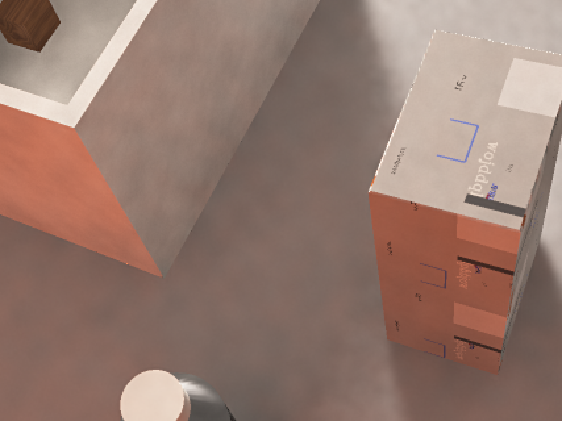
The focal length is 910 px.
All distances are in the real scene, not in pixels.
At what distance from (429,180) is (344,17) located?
30.5cm

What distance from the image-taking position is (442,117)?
40.5 centimetres

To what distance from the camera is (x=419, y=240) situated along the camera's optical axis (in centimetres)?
41.3

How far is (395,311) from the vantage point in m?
0.496

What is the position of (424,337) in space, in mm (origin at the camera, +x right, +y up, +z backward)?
(80, -71, -513)

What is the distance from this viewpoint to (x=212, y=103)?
1.860ft

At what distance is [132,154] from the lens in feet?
1.625

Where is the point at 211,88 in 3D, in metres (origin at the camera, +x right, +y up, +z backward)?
(-0.043, 0.075, -0.559)

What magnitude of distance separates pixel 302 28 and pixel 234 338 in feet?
0.793

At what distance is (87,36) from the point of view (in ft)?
2.274

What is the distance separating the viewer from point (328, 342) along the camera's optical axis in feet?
1.785

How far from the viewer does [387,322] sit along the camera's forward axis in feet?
1.691

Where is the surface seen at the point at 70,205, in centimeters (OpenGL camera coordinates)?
(-12.6, 0.3, -54.1)

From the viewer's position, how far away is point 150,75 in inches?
19.19
